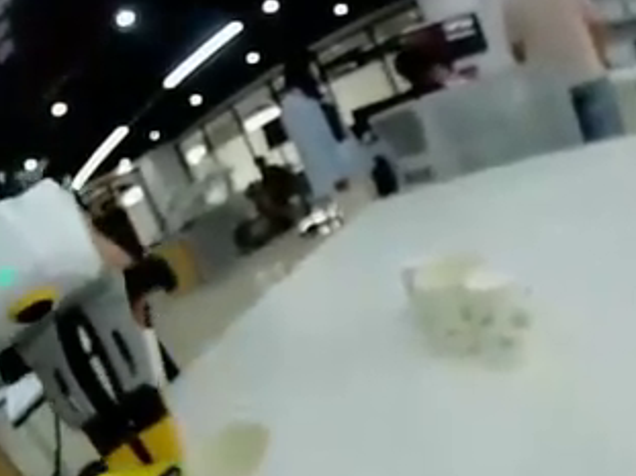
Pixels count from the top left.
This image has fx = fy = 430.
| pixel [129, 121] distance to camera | 5391 mm |
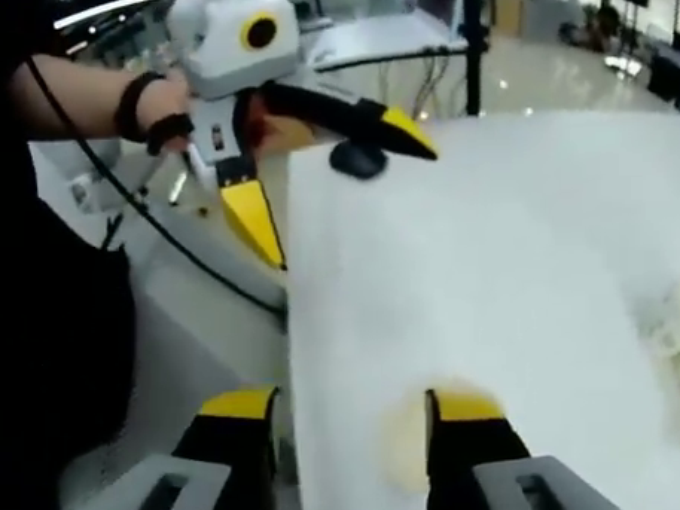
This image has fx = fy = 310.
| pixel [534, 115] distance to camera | 494 mm |
